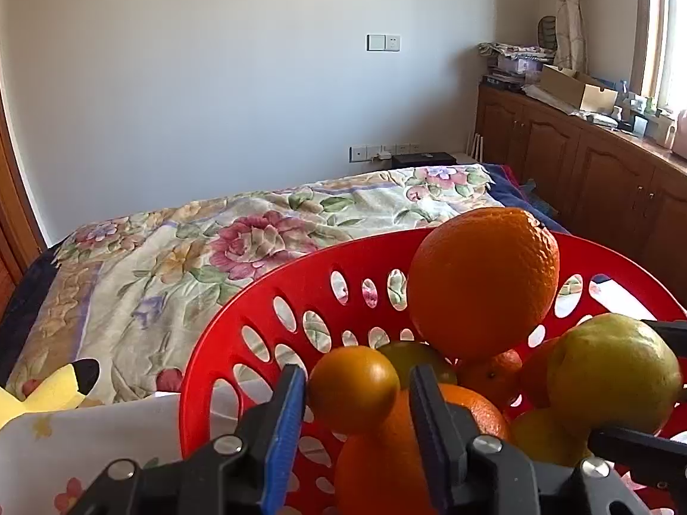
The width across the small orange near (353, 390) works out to 2.9 centimeters.
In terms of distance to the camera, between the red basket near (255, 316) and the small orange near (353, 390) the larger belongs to the red basket.
